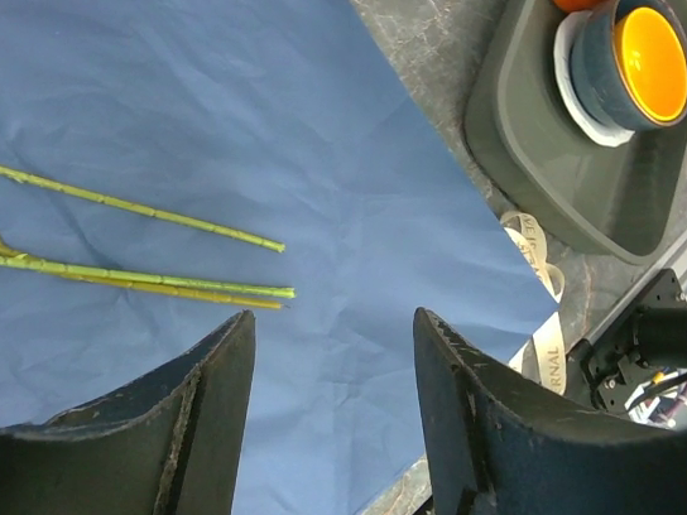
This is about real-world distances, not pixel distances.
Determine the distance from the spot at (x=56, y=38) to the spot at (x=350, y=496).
Around 13.9 in.

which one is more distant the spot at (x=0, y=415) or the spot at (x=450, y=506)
The spot at (x=0, y=415).

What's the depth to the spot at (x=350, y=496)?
Around 13.7 in.

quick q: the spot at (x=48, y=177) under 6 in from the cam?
No.

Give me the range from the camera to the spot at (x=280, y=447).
Around 13.1 in.

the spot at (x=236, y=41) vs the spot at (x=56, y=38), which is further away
The spot at (x=236, y=41).

